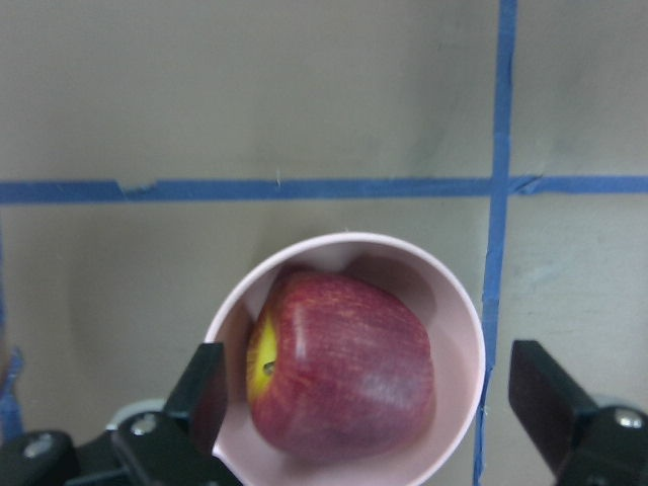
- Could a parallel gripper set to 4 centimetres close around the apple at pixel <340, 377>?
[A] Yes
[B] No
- B
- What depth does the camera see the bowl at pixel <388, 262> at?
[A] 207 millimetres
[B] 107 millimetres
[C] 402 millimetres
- A
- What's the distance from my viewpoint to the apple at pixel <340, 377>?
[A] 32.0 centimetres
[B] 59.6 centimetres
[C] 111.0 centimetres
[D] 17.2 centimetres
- D
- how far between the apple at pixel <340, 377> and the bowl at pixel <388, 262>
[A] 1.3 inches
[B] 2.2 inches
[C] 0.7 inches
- B
